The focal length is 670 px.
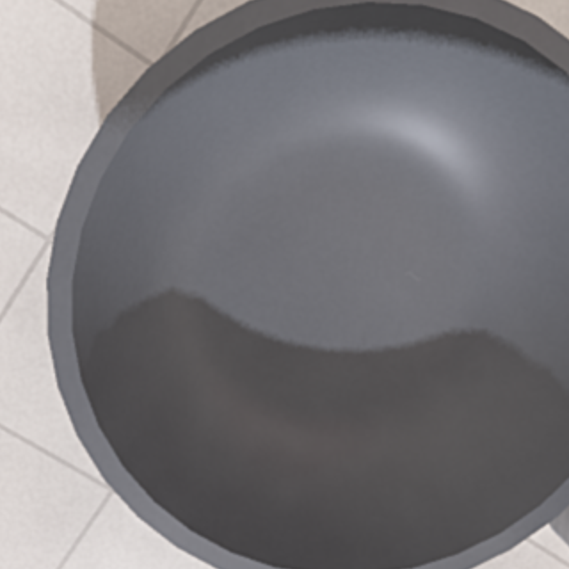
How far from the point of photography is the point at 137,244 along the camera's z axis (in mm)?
89

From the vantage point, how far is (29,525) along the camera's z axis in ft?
0.35

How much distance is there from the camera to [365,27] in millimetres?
81

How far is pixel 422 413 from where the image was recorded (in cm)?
10.6

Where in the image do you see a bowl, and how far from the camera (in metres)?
[361,285], 0.102 metres

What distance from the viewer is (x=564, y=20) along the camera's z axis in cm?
10.3

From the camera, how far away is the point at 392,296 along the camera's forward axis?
0.10m

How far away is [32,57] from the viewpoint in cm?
9.2

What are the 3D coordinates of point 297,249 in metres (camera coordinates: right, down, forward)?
(0.002, -0.005, 0.099)

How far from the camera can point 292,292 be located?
10.1cm
